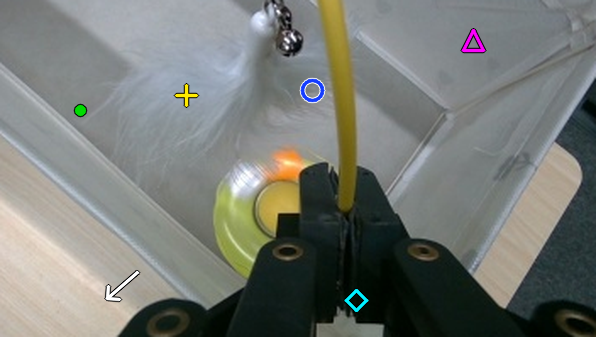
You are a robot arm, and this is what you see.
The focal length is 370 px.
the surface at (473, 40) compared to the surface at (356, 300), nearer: the surface at (356, 300)
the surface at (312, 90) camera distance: 37 cm
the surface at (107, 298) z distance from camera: 33 cm
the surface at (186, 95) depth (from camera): 37 cm
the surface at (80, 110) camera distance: 36 cm
